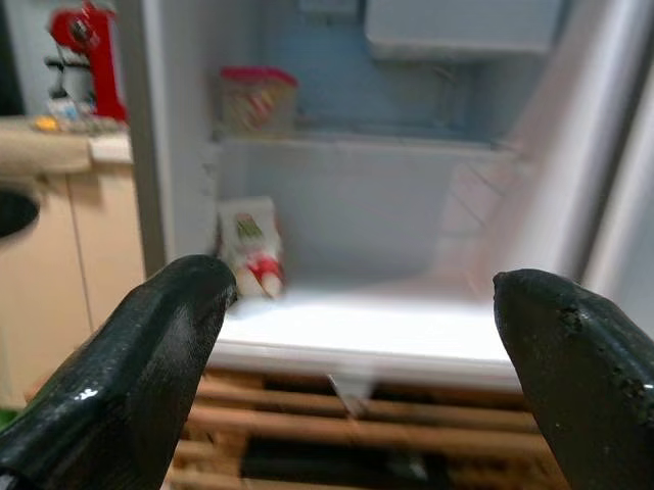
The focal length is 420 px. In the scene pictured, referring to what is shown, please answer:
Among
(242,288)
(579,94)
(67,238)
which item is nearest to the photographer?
(579,94)

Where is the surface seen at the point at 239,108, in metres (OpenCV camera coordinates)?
(-0.091, -0.139, 0.436)

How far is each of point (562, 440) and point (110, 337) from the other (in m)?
0.080

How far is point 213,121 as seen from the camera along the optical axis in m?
0.450

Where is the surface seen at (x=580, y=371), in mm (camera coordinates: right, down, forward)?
(43, 22, 69)

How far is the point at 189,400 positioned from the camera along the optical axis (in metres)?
0.083

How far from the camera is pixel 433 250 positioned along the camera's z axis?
56.8 cm

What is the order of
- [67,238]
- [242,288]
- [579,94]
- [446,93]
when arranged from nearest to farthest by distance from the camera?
[579,94] < [242,288] < [446,93] < [67,238]

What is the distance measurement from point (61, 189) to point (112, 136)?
15.1cm

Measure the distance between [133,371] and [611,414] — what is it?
72mm

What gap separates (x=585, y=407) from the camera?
69 millimetres

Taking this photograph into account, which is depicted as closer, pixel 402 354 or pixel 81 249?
pixel 402 354

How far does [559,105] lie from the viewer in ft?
1.256

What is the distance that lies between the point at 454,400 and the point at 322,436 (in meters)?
0.142

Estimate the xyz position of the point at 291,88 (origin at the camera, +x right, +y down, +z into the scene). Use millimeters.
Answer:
(-36, -159, 433)

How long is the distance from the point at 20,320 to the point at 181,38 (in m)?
0.893

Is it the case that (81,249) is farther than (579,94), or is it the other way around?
(81,249)

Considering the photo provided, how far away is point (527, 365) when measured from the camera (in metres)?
0.086

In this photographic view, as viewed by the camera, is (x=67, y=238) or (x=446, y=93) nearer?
(x=446, y=93)

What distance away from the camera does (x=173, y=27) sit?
0.349m

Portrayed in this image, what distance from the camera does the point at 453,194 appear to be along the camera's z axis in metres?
0.538

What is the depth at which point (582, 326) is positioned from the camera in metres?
0.069

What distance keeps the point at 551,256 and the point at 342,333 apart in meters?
0.214
